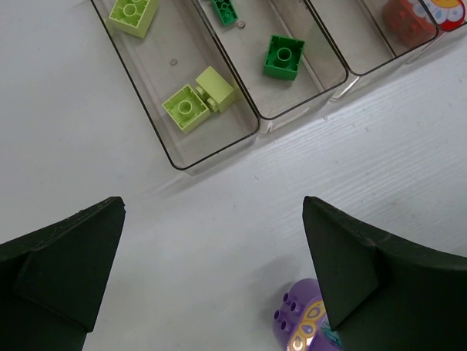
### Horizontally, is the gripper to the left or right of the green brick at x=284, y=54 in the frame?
left

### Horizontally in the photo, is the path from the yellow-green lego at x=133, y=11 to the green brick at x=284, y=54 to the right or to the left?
right

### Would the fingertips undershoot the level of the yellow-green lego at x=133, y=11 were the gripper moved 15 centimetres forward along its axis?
yes

